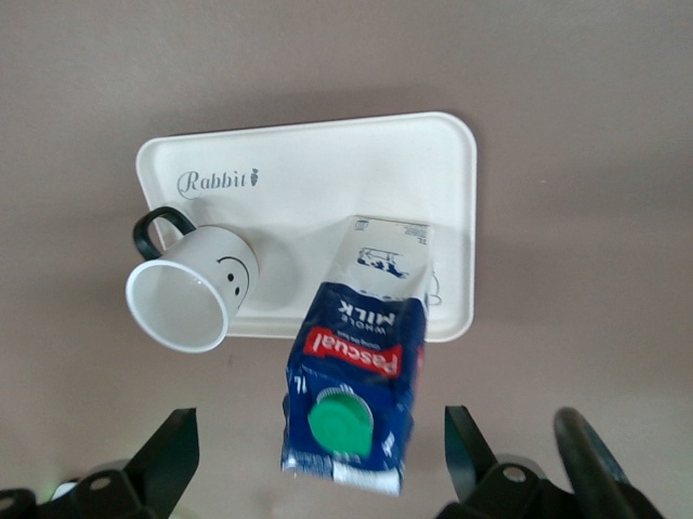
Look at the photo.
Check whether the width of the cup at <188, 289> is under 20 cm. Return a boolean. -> True
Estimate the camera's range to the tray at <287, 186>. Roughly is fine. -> 38 cm.
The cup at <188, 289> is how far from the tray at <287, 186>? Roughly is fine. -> 14 cm.
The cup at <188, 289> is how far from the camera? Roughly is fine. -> 40 cm.
